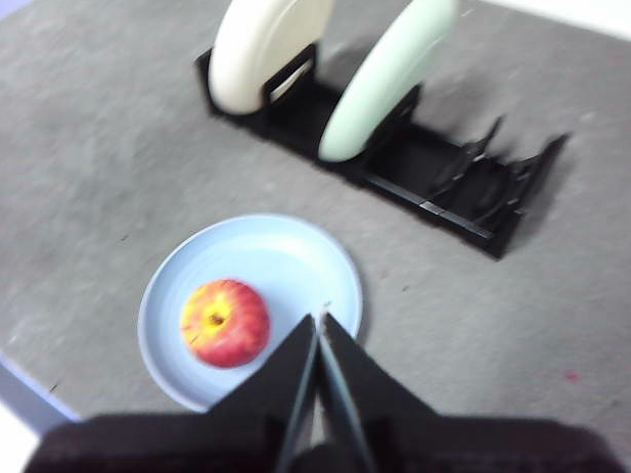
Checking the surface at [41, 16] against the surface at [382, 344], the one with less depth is the surface at [382, 344].
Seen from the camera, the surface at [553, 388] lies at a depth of 38.8 cm.
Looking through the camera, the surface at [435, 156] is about 52.6 cm away.
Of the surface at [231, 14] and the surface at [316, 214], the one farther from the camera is the surface at [316, 214].
